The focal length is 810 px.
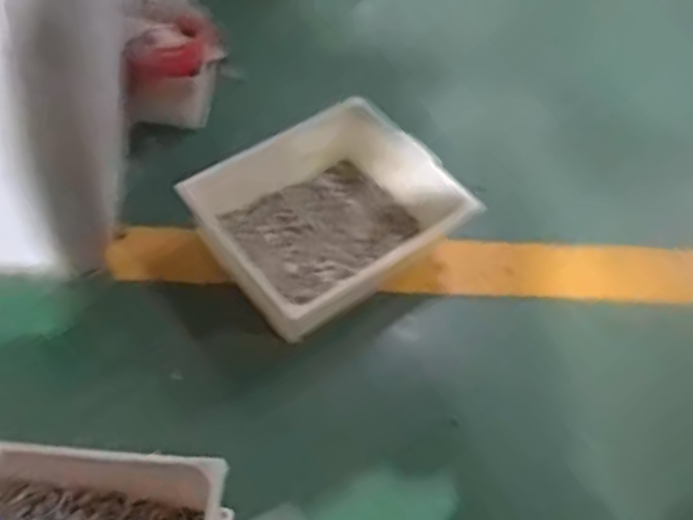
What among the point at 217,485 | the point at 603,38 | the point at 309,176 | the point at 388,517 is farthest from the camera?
the point at 603,38

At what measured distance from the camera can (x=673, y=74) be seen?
152.7 cm

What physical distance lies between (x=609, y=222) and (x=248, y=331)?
2.702 feet

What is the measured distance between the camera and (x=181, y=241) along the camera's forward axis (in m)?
1.28

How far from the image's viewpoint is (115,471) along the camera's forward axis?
0.84m

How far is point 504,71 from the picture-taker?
152.6 centimetres

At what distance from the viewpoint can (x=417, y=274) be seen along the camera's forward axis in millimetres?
1254

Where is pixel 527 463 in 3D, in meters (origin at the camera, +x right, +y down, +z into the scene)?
(0.241, 0.275, 1.150)

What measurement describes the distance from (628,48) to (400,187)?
0.51 m

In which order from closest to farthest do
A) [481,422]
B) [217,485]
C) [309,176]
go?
[217,485] → [481,422] → [309,176]

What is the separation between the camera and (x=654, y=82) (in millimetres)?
1534

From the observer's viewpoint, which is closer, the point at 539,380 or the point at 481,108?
the point at 539,380

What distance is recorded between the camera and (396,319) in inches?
47.31

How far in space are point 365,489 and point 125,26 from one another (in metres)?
0.77

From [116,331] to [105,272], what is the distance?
95 millimetres

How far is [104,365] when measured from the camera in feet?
3.62

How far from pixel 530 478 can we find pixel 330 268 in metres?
0.40

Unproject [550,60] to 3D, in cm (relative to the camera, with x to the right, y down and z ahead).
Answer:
(36.7, -36.4, 152.0)

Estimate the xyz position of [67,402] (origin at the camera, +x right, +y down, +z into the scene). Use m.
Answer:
(-0.379, 0.194, 1.068)

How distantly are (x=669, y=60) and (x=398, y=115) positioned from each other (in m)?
0.48

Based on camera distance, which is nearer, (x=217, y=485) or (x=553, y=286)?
(x=217, y=485)

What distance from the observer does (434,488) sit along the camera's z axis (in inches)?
41.68
